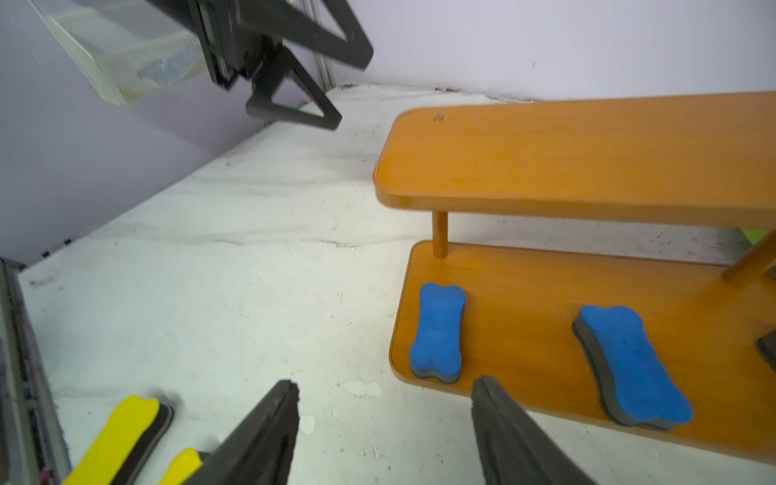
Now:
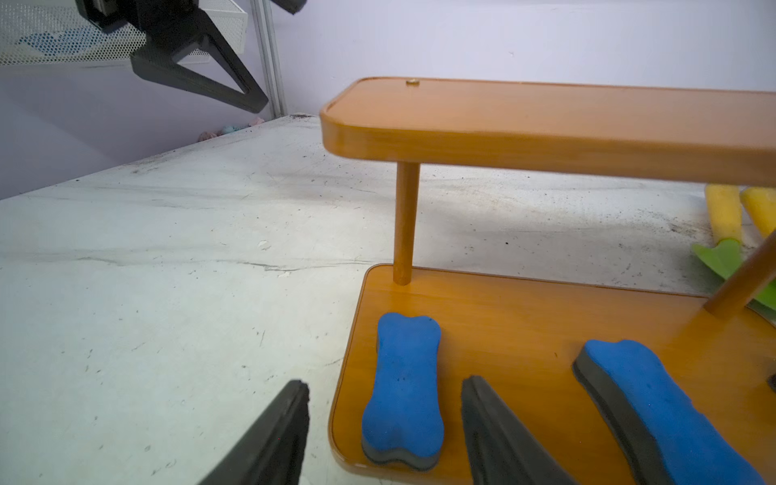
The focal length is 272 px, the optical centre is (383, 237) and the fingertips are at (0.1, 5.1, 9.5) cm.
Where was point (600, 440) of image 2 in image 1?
[579, 374]
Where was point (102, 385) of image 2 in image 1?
[252, 325]
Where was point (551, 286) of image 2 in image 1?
[571, 257]
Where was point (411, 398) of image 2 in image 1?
[441, 341]
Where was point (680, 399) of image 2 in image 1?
[647, 351]
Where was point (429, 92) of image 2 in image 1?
[453, 129]
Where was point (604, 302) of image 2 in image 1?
[619, 271]
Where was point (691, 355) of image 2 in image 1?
[689, 318]
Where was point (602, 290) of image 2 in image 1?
[621, 261]
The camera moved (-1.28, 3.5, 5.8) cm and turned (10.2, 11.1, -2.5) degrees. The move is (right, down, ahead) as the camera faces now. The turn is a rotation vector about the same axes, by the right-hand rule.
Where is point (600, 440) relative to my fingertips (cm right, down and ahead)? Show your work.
Match in image 1: (579, 374)
Lens distortion: small
Without the rotation = (579, 374) rotated by (-10.2, -11.1, 2.5) degrees = (517, 428)
Parallax in x = 517 - 600 = -83 px
Pixels from centre = 517 - 383 = 134 px
Depth = (focal length * move right - pixels from centre * move ahead) / parallax = (272 * (-1.28) - 134 * 5.8) / (-83) = (-348.16 - 777.2) / (-83) = -1125.36 / (-83) = 13.6 cm
Right of the camera ~ 10.9 cm
Down from the camera ~ 9.5 cm
Offset = (right, down, depth) - fingertips = (10.9, 9.5, 13.6) - (0.1, 5.1, 9.5) = (10.8, 4.4, 4.1) cm
If I closed now, would that point be between the fingertips? no
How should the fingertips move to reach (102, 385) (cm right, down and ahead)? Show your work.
Match in image 1: (252, 325)
Lens distortion: small
Without the rotation = (252, 325) rotated by (-10.2, -11.1, 2.5) degrees = (158, 390)
Parallax in x = 158 - 102 = 56 px
Pixels from centre = 158 - 383 = -225 px
Depth = (focal length * move right - pixels from centre * move ahead) / parallax = (272 * (-1.28) - (-225) * 5.8) / 56 = (-348.16 - (-1305)) / 56 = 956.84 / 56 = 17.1 cm
Right of the camera ~ -17.7 cm
Down from the camera ~ 8.8 cm
Offset = (right, down, depth) - fingertips = (-17.7, 8.8, 17.1) - (0.1, 5.1, 9.5) = (-17.8, 3.7, 7.6) cm
If I closed now, would that point be between the fingertips? no
